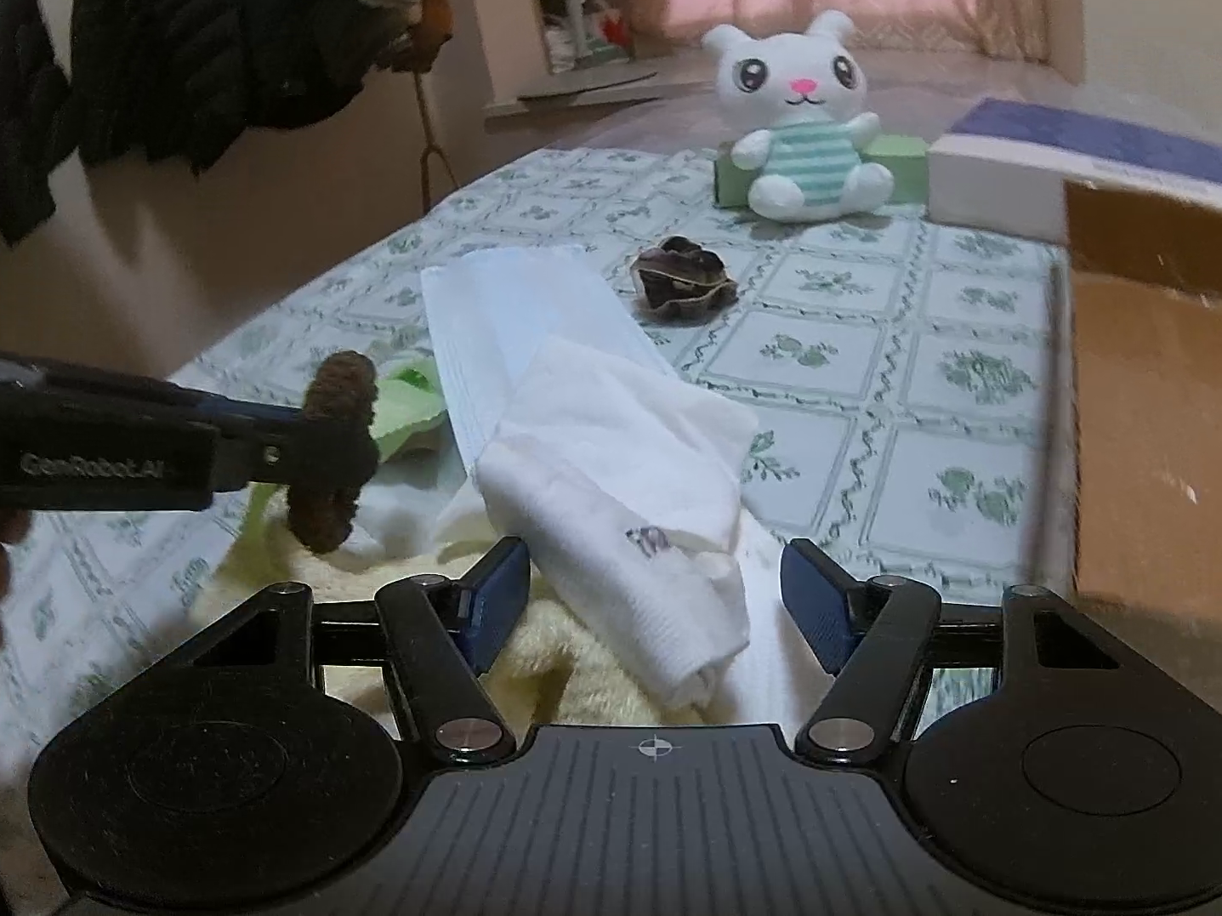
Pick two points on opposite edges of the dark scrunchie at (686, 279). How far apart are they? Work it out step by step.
Actual size ~ 5.2 cm
Edge pixels: (643, 299), (723, 262)
Apparent size = sqrt((723 - 643)**2 + (299 - 262)**2) = 88 px
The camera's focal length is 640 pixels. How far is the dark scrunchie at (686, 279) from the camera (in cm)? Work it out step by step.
Depth = focal length * actual size / apparent size = 640 * 5.2 / 88 = 37.8 cm
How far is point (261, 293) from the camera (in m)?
1.262
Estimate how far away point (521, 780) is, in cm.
5.0
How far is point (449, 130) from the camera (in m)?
1.540
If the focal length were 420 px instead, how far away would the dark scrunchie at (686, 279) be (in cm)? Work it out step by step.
Depth = focal length * actual size / apparent size = 420 * 5.2 / 88 = 24.8 cm
